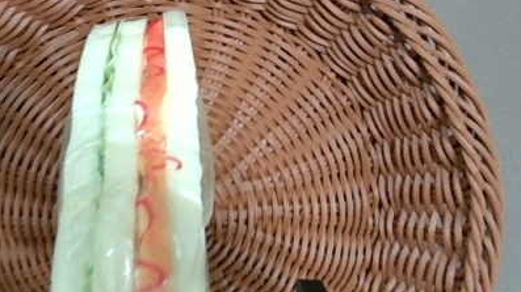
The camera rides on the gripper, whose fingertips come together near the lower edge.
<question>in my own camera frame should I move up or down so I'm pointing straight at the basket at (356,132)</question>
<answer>up</answer>
